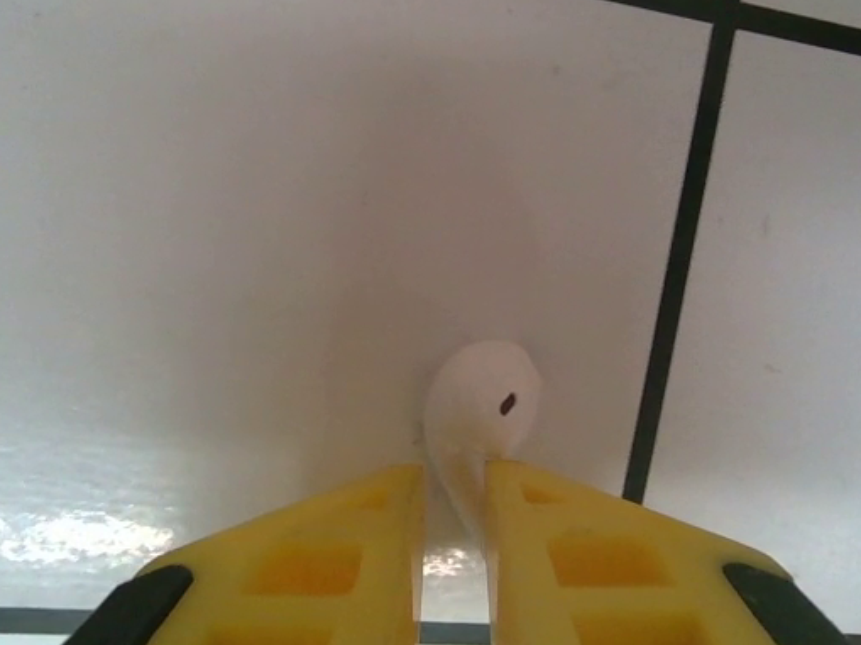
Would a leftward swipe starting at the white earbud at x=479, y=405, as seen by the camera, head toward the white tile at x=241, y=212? yes
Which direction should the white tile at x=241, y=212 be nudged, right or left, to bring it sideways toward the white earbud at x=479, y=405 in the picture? right
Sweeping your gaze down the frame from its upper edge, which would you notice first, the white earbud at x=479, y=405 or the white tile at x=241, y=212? the white tile
